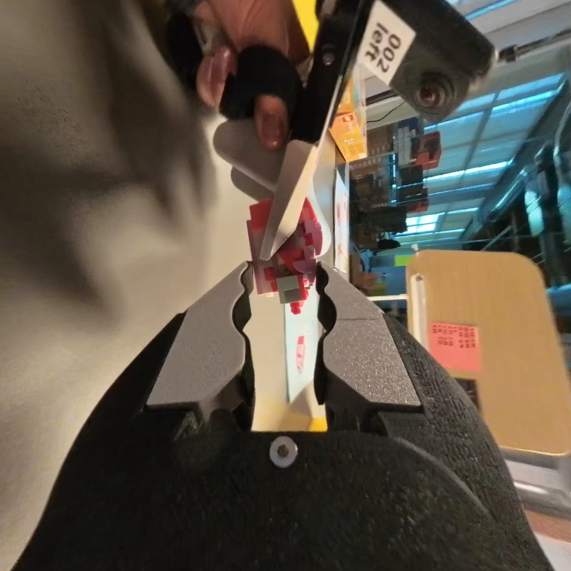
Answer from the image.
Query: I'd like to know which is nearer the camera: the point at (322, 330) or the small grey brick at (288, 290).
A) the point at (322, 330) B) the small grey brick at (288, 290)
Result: B
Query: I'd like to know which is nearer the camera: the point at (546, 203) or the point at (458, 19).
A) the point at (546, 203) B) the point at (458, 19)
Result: B
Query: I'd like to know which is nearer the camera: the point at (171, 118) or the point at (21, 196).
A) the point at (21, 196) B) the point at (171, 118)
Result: A
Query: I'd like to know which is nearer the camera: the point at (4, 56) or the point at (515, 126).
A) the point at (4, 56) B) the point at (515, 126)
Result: A
